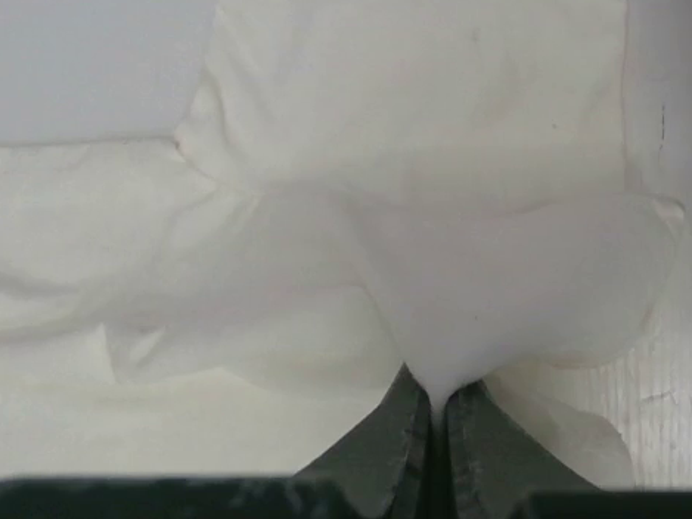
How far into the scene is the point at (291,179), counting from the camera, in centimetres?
28.0 centimetres.
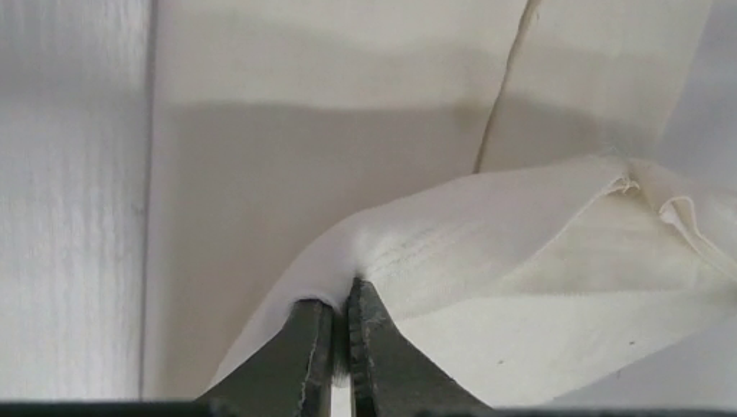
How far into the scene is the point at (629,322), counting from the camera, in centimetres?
24.6 centimetres.
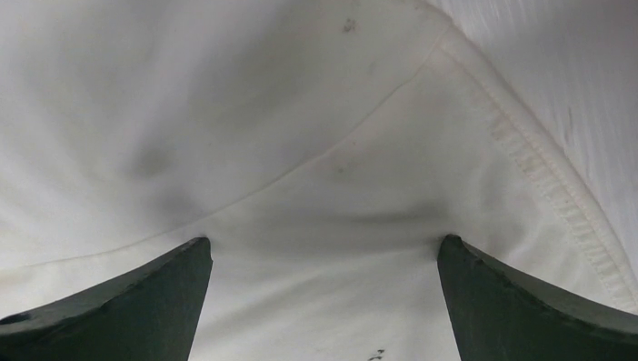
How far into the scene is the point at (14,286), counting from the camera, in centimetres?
17.7 centimetres.
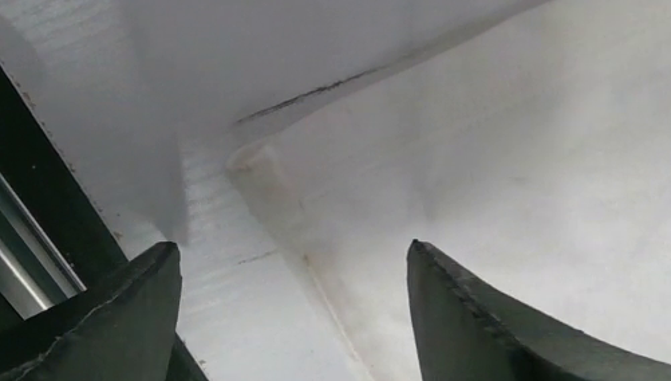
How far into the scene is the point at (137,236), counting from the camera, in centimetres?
15.4 centimetres.
